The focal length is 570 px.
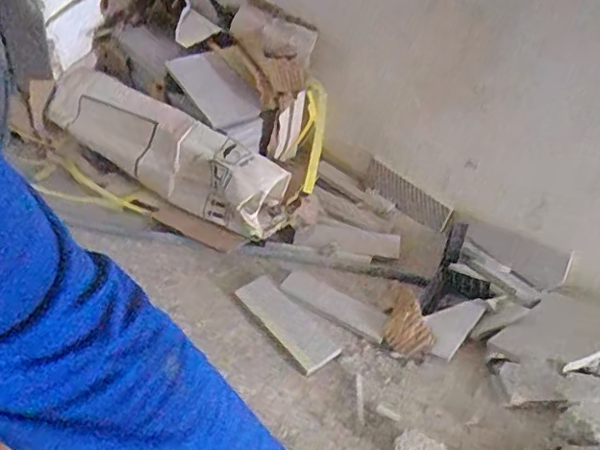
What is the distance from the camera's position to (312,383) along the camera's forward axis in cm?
63.6

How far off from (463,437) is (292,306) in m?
0.25

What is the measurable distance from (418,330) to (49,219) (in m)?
0.51

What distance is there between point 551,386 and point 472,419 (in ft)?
0.33

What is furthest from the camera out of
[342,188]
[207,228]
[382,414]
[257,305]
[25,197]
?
[342,188]

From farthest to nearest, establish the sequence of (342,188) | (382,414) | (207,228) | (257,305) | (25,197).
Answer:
(342,188)
(207,228)
(257,305)
(382,414)
(25,197)

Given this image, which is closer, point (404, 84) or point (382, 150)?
point (404, 84)

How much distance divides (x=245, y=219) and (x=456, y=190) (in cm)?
32.2

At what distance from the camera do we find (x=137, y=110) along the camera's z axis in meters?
0.86

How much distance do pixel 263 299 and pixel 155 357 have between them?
43.2 cm

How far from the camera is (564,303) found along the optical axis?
75.8 centimetres

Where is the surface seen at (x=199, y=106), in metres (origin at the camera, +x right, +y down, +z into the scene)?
(-0.152, -0.180, 0.856)

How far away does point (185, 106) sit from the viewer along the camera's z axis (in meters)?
0.86

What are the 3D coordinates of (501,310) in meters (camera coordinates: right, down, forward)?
(0.250, 0.106, 0.702)

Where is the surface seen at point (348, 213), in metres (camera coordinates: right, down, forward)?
(0.075, -0.017, 0.868)

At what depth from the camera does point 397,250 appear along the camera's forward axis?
798 mm

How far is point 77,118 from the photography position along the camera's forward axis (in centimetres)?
90.9

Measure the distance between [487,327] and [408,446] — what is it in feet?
0.66

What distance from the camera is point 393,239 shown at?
81.8 centimetres

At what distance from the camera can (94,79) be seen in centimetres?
93.8

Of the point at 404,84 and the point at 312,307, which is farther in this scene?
the point at 404,84

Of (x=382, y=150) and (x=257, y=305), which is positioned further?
(x=382, y=150)

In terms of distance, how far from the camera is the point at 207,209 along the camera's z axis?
0.79 m
